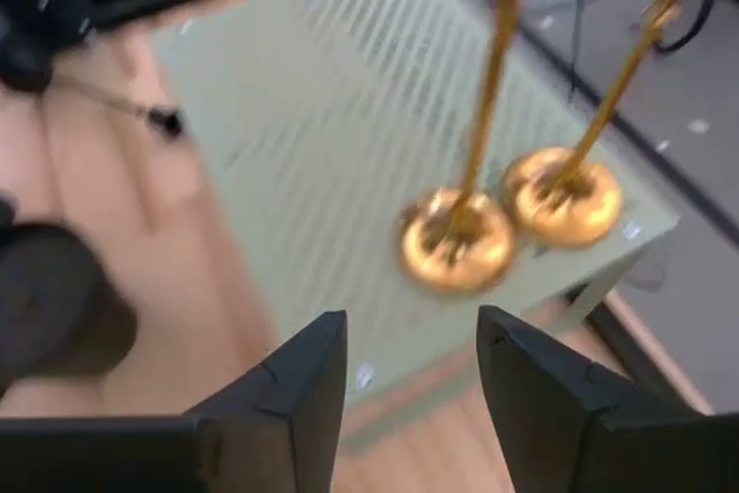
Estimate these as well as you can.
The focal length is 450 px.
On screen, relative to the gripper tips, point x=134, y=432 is lower.
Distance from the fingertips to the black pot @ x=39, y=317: 32 centimeters.
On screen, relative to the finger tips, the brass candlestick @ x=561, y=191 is higher.
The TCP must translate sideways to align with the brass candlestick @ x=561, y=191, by 9 centimeters to the right.
